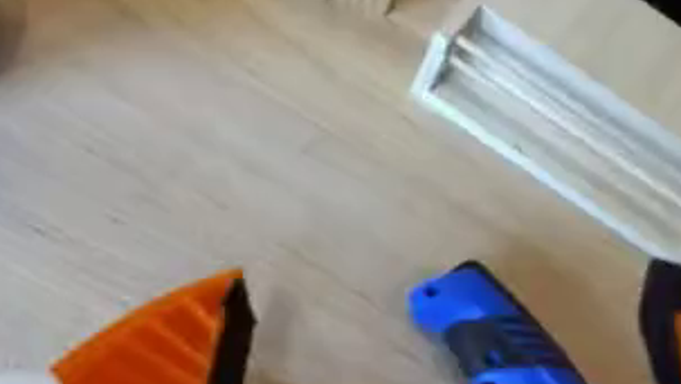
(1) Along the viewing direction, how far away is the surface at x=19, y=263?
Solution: 379 mm, roughly.
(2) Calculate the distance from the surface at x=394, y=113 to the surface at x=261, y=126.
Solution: Best guess: 75 mm.
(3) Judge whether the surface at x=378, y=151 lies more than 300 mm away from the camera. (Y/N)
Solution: Y
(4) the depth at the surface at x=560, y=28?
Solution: Looks like 451 mm.
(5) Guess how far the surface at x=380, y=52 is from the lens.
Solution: That's 486 mm.
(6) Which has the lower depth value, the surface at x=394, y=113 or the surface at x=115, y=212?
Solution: The nearer one is the surface at x=115, y=212.
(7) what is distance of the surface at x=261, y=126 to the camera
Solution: Roughly 442 mm.
